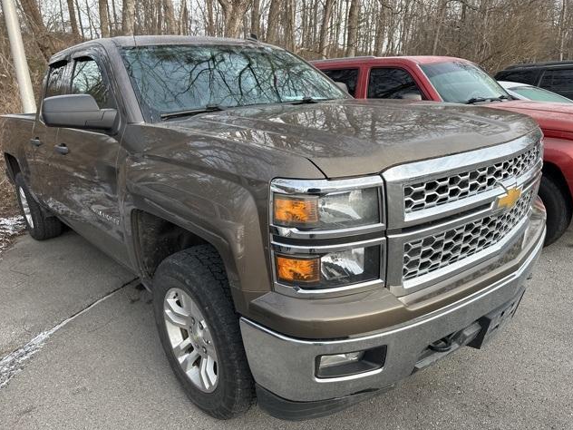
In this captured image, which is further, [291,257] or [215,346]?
[215,346]

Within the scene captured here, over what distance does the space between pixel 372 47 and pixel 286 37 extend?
8.87 metres

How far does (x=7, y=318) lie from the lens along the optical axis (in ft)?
11.1

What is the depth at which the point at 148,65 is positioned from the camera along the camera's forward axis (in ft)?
9.15

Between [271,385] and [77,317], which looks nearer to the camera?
[271,385]

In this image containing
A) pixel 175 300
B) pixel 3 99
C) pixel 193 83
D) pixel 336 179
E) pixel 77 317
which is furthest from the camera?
pixel 3 99

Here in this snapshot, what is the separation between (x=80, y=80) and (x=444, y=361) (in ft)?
10.5

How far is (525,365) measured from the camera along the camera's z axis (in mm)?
2645

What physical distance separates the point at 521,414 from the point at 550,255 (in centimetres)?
242

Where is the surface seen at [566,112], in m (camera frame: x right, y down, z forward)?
(2.70, -0.99, 4.29)

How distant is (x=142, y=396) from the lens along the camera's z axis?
2.49 metres

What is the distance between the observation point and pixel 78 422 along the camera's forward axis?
231cm

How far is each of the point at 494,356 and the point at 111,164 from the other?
2602 mm

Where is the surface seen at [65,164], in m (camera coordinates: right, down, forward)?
(-1.66, -0.38, 3.33)

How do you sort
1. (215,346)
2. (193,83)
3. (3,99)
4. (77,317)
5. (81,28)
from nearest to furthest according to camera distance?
(215,346)
(193,83)
(77,317)
(3,99)
(81,28)

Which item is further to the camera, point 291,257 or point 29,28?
point 29,28

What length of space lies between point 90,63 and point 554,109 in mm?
4266

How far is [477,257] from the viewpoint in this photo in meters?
2.00

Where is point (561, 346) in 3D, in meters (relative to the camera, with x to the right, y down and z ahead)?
(1.74, 0.83, 2.81)

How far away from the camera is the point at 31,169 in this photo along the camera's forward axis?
4229 millimetres

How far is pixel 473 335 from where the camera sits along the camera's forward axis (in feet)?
6.75

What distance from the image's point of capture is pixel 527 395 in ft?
7.87

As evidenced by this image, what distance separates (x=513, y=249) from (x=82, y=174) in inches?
108
